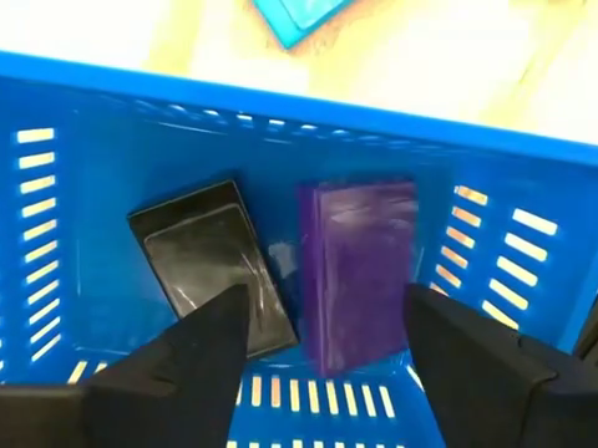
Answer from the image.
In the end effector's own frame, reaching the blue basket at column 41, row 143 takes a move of 8 centimeters left, 4 centimeters up and 2 centimeters forward.
